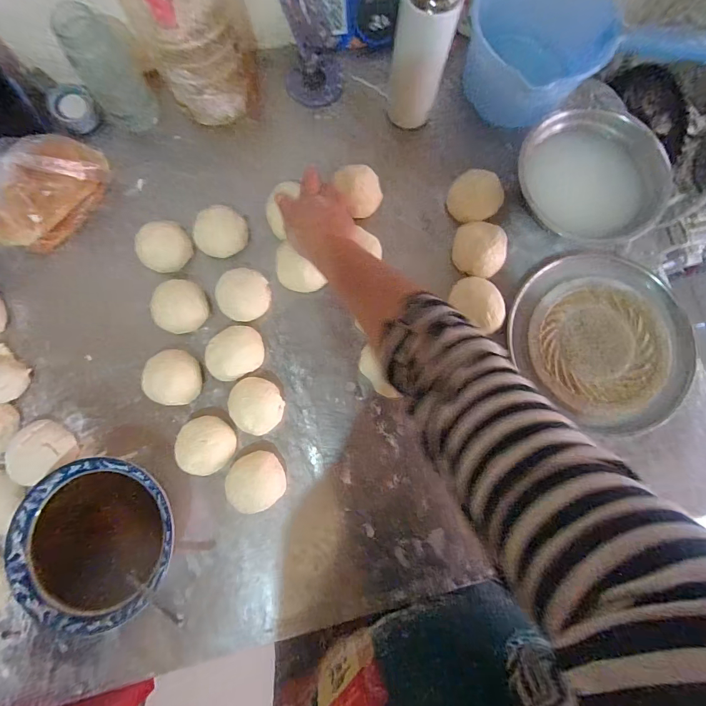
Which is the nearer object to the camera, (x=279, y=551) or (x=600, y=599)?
(x=600, y=599)

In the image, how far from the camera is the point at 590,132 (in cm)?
48.4

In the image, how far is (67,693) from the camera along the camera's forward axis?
431 millimetres

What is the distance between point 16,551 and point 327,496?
0.344 meters

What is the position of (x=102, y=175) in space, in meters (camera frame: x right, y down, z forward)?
(-0.344, -0.243, 0.510)

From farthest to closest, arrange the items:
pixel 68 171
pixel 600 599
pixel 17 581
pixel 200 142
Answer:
pixel 200 142 → pixel 68 171 → pixel 17 581 → pixel 600 599

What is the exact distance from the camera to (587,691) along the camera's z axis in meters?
0.135

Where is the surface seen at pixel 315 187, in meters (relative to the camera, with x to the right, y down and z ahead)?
(-0.046, -0.206, 0.463)

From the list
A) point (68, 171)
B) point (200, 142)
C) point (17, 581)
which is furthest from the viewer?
point (200, 142)

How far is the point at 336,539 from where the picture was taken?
0.473 meters

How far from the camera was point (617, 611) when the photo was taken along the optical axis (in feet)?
0.466

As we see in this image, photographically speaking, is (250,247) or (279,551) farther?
(250,247)

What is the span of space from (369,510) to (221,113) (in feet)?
1.877

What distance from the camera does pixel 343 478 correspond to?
1.587 feet

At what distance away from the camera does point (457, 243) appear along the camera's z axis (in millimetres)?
511

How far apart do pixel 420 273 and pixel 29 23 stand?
0.610 meters

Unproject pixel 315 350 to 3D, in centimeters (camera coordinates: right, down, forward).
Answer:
(-5.0, -0.3, 49.3)

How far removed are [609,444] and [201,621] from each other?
1.804 ft

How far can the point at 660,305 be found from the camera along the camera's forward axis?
0.496 meters

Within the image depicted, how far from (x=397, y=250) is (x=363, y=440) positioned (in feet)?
0.860

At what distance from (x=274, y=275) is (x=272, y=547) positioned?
35.0 centimetres

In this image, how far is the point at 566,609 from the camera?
0.154 m
